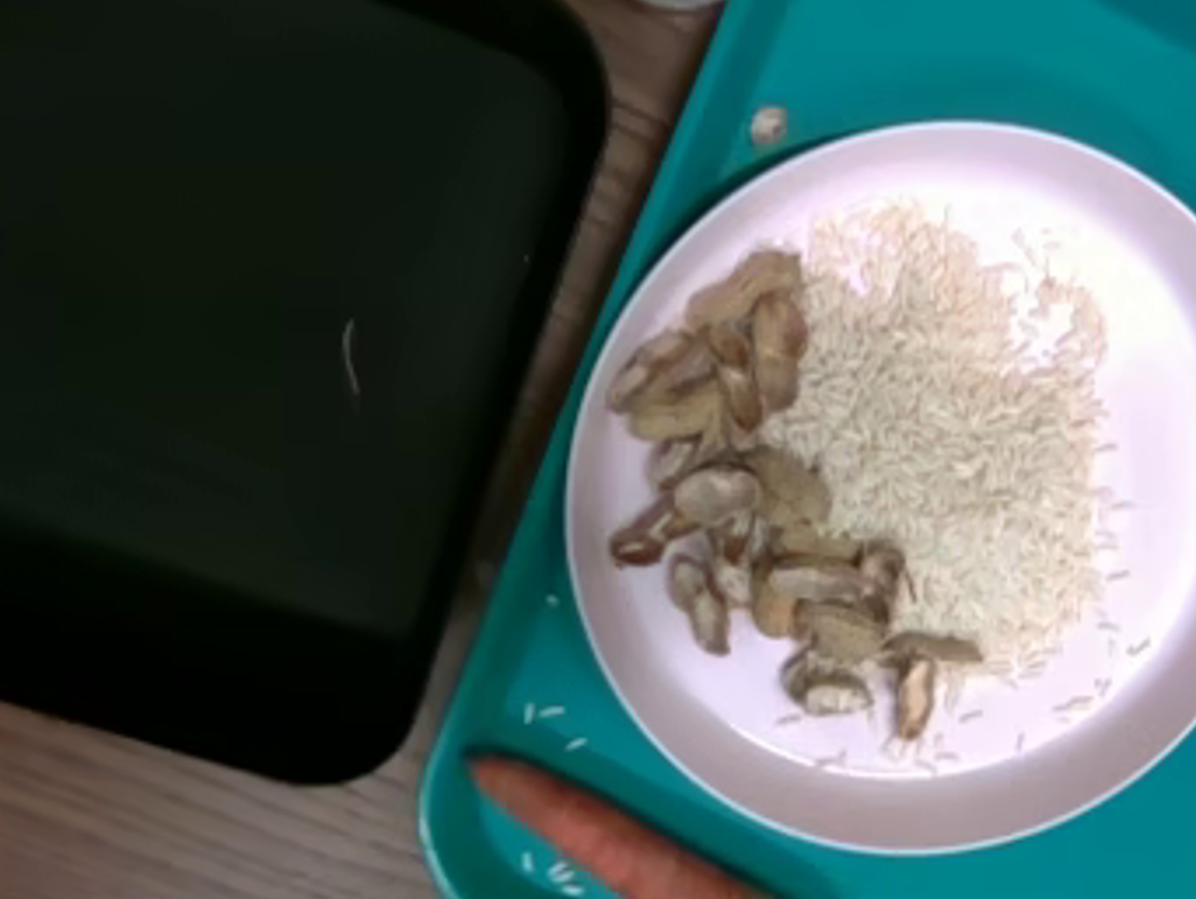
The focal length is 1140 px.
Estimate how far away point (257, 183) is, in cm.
26.7
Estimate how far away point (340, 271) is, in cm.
27.4
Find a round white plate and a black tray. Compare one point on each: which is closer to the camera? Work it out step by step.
Round white plate: pixel (1047, 739), depth ≈ 32.1 cm
Black tray: pixel (36, 180), depth ≈ 26.3 cm
Comparison: 26.3 < 32.1
Closer: black tray
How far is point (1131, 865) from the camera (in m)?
0.341
